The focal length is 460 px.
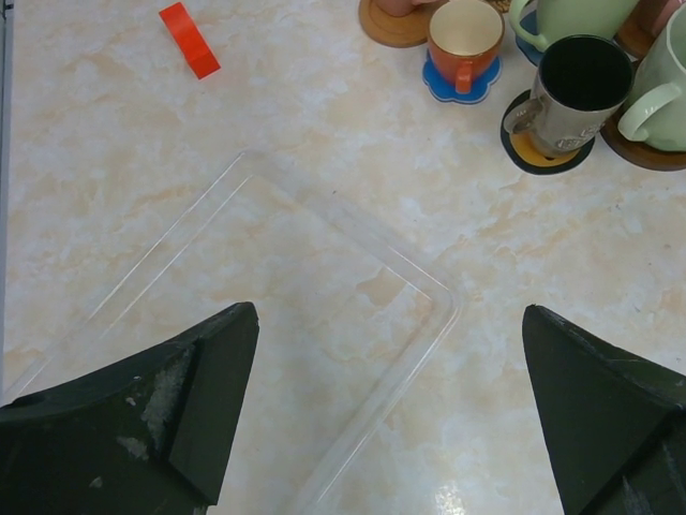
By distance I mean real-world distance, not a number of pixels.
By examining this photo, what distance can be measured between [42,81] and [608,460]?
59.5cm

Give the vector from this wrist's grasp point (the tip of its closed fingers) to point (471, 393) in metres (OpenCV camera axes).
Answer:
(0.084, 0.084, 0.197)

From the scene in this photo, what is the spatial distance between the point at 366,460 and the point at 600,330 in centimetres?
20.6

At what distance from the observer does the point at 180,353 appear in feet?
0.337

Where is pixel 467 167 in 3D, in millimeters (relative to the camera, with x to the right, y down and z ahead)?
(111, -79, 402)

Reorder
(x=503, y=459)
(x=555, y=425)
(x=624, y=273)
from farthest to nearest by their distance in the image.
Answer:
1. (x=624, y=273)
2. (x=503, y=459)
3. (x=555, y=425)

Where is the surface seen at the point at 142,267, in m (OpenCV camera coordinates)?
(-0.174, 0.009, 0.420)

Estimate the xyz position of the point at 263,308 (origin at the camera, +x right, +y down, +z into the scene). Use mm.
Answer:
(-65, 42, 393)

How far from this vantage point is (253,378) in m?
0.376

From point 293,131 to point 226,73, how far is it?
10.1 cm

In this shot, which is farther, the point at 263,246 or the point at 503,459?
the point at 263,246

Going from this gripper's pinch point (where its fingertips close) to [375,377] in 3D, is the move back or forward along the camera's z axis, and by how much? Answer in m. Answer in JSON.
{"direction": "forward", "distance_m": 0.213}

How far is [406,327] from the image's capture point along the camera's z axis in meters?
0.369

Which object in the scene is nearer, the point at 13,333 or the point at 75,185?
the point at 13,333

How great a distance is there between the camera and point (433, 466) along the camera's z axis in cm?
33.5

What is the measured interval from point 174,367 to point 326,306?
28.9cm

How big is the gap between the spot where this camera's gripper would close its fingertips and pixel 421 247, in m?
0.246

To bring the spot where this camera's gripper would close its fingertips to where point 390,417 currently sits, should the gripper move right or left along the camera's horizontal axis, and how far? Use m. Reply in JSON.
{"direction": "right", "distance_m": 0.023}

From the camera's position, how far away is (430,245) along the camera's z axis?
1.267 feet

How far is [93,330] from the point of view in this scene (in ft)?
1.344

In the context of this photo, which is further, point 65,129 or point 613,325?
point 65,129

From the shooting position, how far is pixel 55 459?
64 mm

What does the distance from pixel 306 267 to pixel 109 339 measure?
0.573ft

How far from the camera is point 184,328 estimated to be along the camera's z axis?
39.8 centimetres

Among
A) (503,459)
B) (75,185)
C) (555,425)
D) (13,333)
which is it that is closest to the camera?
(555,425)

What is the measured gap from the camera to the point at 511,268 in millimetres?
369

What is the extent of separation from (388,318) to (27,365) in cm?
30.5
